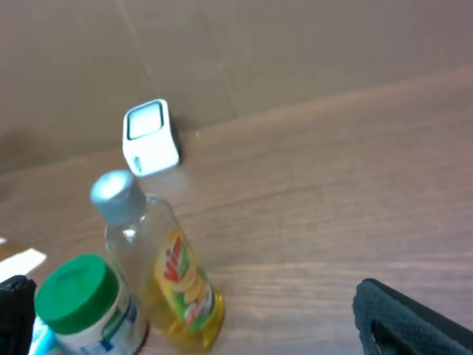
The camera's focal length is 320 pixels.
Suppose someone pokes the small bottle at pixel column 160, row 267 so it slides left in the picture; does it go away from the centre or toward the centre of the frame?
Away from the centre.

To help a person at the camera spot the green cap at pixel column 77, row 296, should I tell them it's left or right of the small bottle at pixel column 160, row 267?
Left.

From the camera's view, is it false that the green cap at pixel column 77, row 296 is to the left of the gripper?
No.

